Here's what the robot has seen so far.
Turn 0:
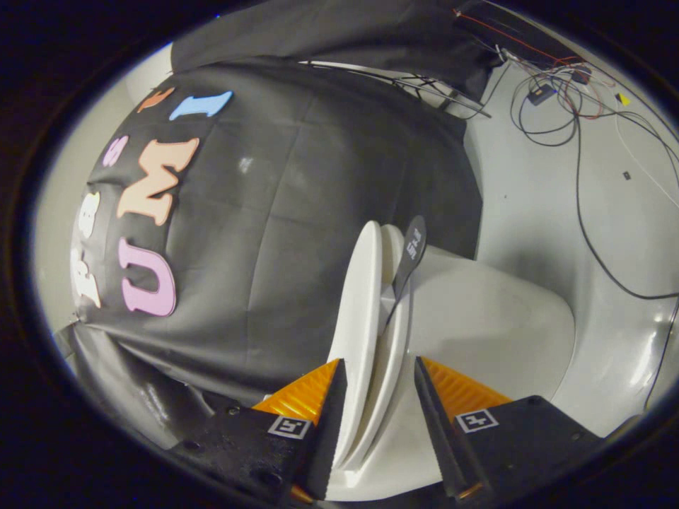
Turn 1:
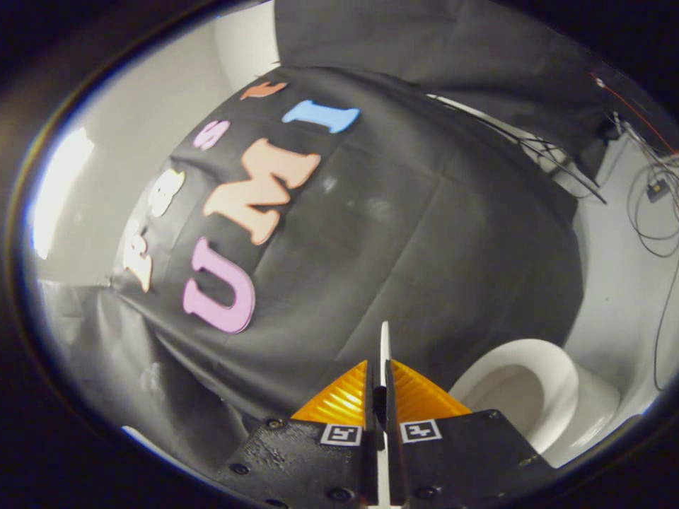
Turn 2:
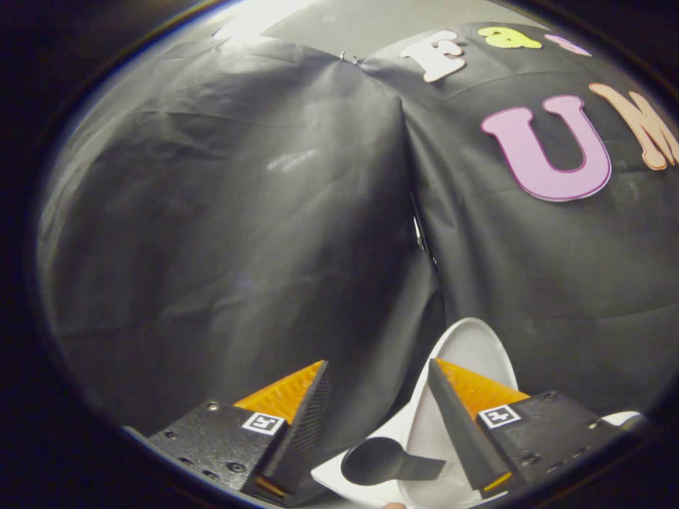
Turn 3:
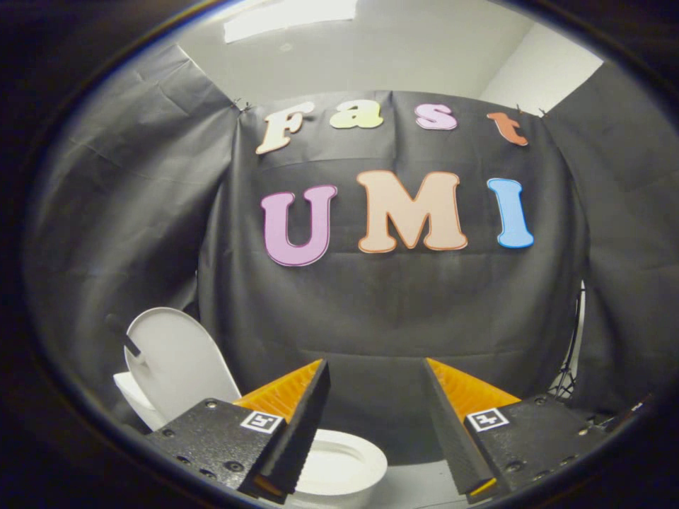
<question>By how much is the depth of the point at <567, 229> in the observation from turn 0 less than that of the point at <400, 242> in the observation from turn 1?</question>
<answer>299 mm</answer>
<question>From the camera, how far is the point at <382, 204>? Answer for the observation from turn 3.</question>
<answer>674 mm</answer>
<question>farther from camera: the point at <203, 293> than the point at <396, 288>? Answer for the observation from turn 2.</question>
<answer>no</answer>
